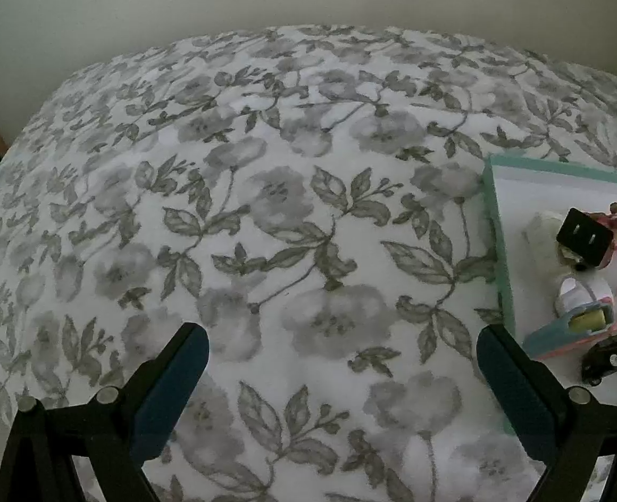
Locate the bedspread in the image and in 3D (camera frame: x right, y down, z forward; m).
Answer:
[247, 214], at (-0.055, -0.031, 0.285)

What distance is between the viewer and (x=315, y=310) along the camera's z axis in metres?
0.236

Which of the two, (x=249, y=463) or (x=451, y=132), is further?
(x=451, y=132)

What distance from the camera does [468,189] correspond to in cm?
26.7

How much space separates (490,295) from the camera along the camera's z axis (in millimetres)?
221

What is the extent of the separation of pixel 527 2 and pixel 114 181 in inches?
27.21

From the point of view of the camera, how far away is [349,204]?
27.6 cm

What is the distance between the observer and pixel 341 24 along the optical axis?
47.6 centimetres

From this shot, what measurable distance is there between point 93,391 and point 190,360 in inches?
8.74

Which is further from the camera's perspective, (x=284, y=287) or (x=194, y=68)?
(x=194, y=68)

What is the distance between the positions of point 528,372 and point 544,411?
0.59 inches

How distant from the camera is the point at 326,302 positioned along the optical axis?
238 mm

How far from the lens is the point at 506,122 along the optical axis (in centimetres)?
30.1

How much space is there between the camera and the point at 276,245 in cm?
26.6

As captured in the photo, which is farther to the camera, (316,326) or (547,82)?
(547,82)

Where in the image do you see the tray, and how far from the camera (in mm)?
[501,239], 211 mm

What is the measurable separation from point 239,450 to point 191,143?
0.309 metres

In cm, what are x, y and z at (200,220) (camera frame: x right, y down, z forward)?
(-10.0, -2.7, 29.0)

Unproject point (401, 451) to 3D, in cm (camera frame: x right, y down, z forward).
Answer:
(5.7, 13.2, 17.9)
